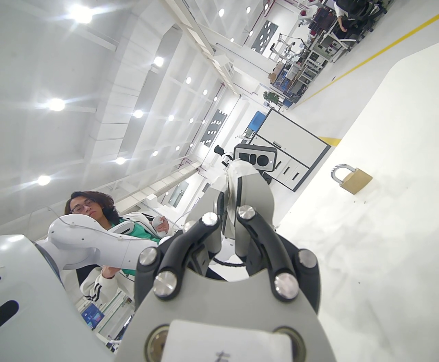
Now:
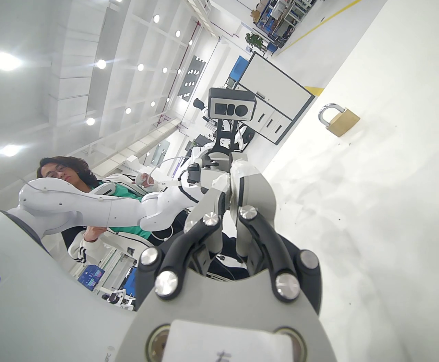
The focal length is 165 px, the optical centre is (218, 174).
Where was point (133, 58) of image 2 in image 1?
[166, 110]
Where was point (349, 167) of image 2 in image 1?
[365, 225]
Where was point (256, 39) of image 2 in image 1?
[273, 96]
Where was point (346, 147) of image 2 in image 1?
[362, 205]
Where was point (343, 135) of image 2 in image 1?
[357, 193]
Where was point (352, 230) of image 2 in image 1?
[371, 293]
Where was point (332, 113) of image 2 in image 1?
[344, 173]
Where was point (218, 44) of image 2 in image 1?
[239, 100]
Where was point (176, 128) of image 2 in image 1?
[196, 170]
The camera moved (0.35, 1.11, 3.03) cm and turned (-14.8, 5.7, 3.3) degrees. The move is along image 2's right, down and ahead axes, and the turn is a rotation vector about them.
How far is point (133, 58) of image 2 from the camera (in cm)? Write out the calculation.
Same point in image 1: (166, 110)
Lens distortion: too large to triangulate
Estimated depth ≈ 389.1 cm
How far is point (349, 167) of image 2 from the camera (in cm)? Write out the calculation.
Same point in image 1: (365, 225)
Lens distortion: too large to triangulate
Estimated depth ≈ 24.7 cm
